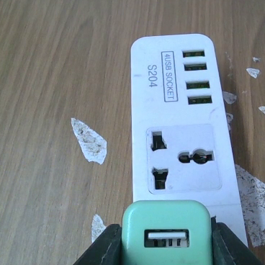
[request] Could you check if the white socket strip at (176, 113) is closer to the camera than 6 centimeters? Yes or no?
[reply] No
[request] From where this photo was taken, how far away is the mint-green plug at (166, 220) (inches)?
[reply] The camera is 3 inches from the mint-green plug at (166, 220).
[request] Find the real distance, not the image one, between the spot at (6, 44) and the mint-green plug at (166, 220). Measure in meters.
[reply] That's roughly 0.20 meters.
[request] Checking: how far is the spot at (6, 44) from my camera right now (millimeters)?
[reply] Roughly 221 millimeters.
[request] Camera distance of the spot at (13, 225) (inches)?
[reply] It's roughly 6 inches from the lens.
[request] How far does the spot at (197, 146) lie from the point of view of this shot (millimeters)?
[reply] It's about 134 millimeters away.
